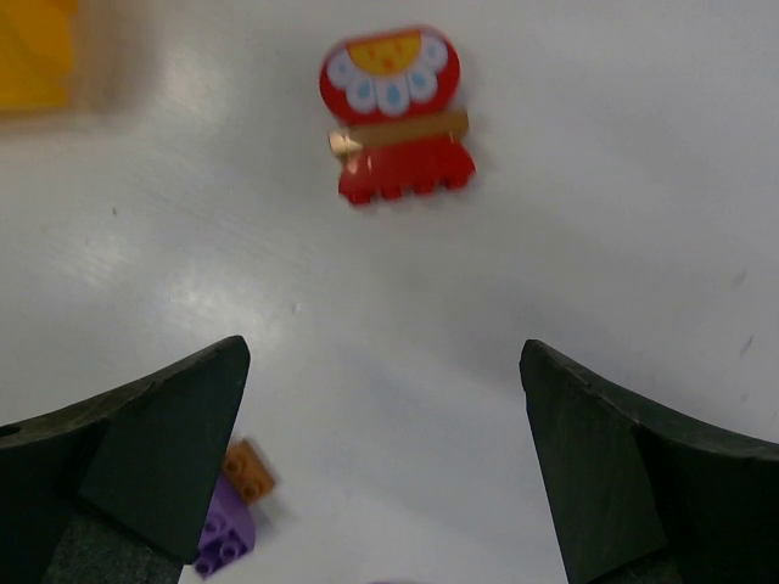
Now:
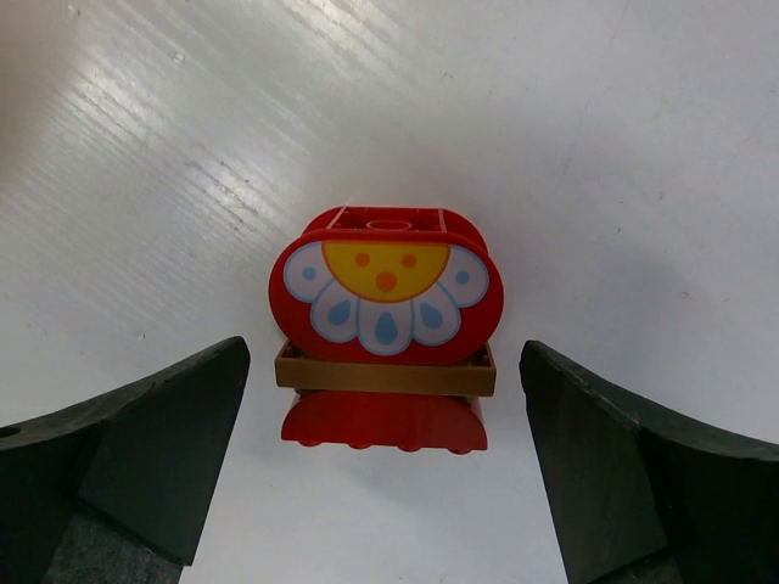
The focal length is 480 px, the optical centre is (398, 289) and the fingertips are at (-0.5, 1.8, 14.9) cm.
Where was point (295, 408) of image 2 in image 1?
[345, 169]
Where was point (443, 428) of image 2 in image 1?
[441, 163]
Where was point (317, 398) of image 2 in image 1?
[358, 158]
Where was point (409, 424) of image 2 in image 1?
[419, 164]
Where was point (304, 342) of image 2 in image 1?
[346, 117]
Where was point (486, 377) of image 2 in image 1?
[461, 117]
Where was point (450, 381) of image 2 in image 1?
[439, 125]
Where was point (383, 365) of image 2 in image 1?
[396, 122]
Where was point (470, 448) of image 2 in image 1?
[462, 175]
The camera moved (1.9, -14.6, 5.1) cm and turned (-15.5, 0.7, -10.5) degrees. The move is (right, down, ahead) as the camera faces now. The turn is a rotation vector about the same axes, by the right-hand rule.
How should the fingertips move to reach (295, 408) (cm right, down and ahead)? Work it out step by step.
Same point in image 1: (345, 169)
Lens distortion: small
With the camera's turn undone = (345, 169) rotated by (15.5, -0.7, 10.5) degrees = (371, 8)
Disparity in y = 8 - 408 = -400 px
Pixels from centre = 8 - 289 = -281 px
Depth = (focal length * move down - pixels from centre * move ahead) / disparity = (480 * (-14.6) - (-281) * 5.1) / (-400) = (-7008 - (-1433.1)) / (-400) = -5574.9 / (-400) = 13.9 cm
Right of the camera = (x - centre x) * depth / focal length = (295 - 398) * 13.9 / 480 = -3.0 cm
Down from the camera = (y - centre y) * depth / focal length = (408 - 289) * 13.9 / 480 = 3.4 cm
Offset = (right, down, depth) - fingertips = (-3.0, 3.4, 13.9) - (-0.5, 1.8, 14.9) = (-2.5, 1.6, -1.0) cm
Is that point where the fingertips would close? maybe
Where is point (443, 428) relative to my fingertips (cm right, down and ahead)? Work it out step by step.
Same point in image 1: (441, 163)
Lens distortion: small
With the camera's turn undone = (441, 163) rotated by (15.5, -0.7, 10.5) degrees = (477, 22)
Disparity in y = 22 - 428 = -406 px
Pixels from centre = 22 - 289 = -267 px
Depth = (focal length * move down - pixels from centre * move ahead) / disparity = (480 * (-14.6) - (-267) * 5.1) / (-406) = (-7008 - (-1361.7)) / (-406) = -5646.3 / (-406) = 13.9 cm
Right of the camera = (x - centre x) * depth / focal length = (443 - 398) * 13.9 / 480 = 1.3 cm
Down from the camera = (y - centre y) * depth / focal length = (428 - 289) * 13.9 / 480 = 4.0 cm
Offset = (right, down, depth) - fingertips = (1.3, 4.0, 13.9) - (-0.5, 1.8, 14.9) = (1.8, 2.2, -1.0) cm
Is that point where the fingertips would close? yes
